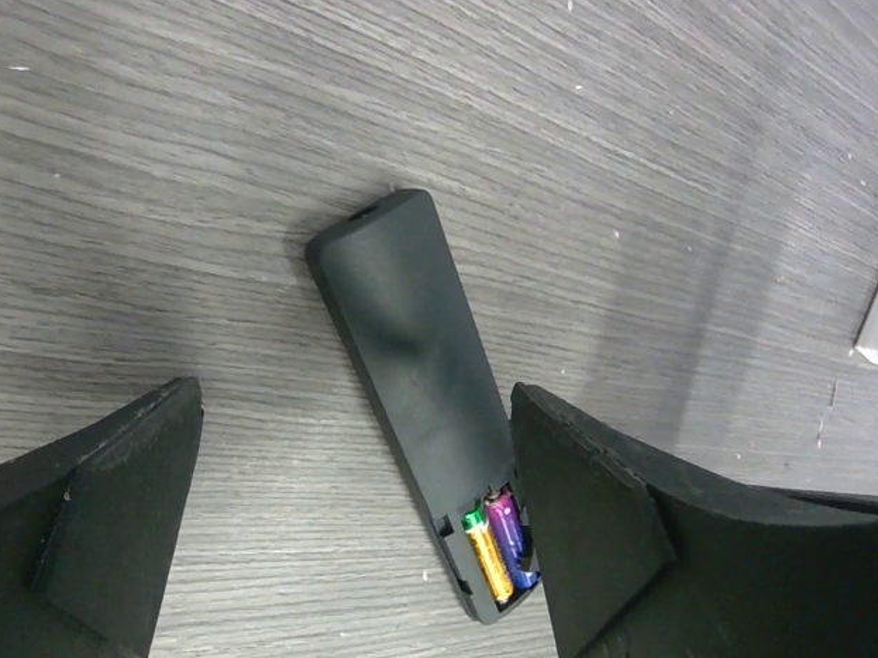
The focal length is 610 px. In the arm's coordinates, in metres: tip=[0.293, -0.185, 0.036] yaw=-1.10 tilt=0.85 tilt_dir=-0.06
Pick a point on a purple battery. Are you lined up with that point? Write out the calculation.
Purple battery: at (508, 523)
Where the gripper would land, going straight down: (310, 375)
Gap right in the picture ≈ 0.065 m
Gap up in the picture ≈ -0.055 m
Picture right, in the arm's axes = (cos(yaw), sin(yaw)) = (cos(-1.10), sin(-1.10)) = (0.454, -0.891)
Picture up, in the arm's axes = (-sin(yaw), cos(yaw)) = (0.891, 0.454)
Move = gap right · picture right + gap up · picture up = 0.065 · (0.454, -0.891) + (-0.055) · (0.891, 0.454) = (-0.019, -0.083) m
Target = tip + move = (0.293, -0.185) + (-0.019, -0.083) = (0.274, -0.268) m
Length of the move = √((-0.019)² + (-0.083)²) = 0.085 m
Lined up (within 0.02 m)? 0.085 ≥ 0.02, so no
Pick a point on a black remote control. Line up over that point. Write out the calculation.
Black remote control: at (405, 341)
Where the gripper would land, going straight down: (310, 375)
Gap right in the picture ≈ 0.023 m
Gap up in the picture ≈ 0.010 m
Picture right, in the arm's axes = (cos(yaw), sin(yaw)) = (cos(-1.10), sin(-1.10)) = (0.454, -0.891)
Picture up, in the arm's axes = (-sin(yaw), cos(yaw)) = (0.891, 0.454)
Move = gap right · picture right + gap up · picture up = 0.023 · (0.454, -0.891) + 0.010 · (0.891, 0.454) = (0.019, -0.016) m
Target = tip + move = (0.293, -0.185) + (0.019, -0.016) = (0.312, -0.201) m
Length of the move = √(0.019² + (-0.016)²) = 0.025 m
Lined up already (within 0.02 m)? 0.025 ≥ 0.02, so no
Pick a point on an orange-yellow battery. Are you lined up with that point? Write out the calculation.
Orange-yellow battery: at (485, 554)
Where the gripper would land, going straight down: (310, 375)
Gap right in the picture ≈ 0.057 m
Gap up in the picture ≈ -0.065 m
Picture right, in the arm's axes = (cos(yaw), sin(yaw)) = (cos(-1.10), sin(-1.10)) = (0.454, -0.891)
Picture up, in the arm's axes = (-sin(yaw), cos(yaw)) = (0.891, 0.454)
Move = gap right · picture right + gap up · picture up = 0.057 · (0.454, -0.891) + (-0.065) · (0.891, 0.454) = (-0.032, -0.080) m
Target = tip + move = (0.293, -0.185) + (-0.032, -0.080) = (0.261, -0.265) m
Length of the move = √((-0.032)² + (-0.080)²) = 0.086 m
Lined up (within 0.02 m)? 0.086 ≥ 0.02, so no
